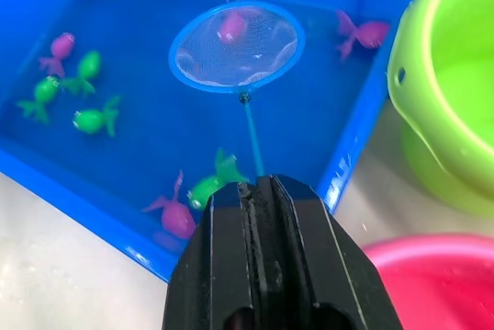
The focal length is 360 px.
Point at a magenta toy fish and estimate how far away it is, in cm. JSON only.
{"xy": [62, 46], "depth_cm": 28.4}
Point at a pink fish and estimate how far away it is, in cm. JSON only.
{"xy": [176, 217], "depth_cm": 21.1}
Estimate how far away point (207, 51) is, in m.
0.193
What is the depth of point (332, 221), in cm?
6.9
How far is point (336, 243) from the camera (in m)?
0.064
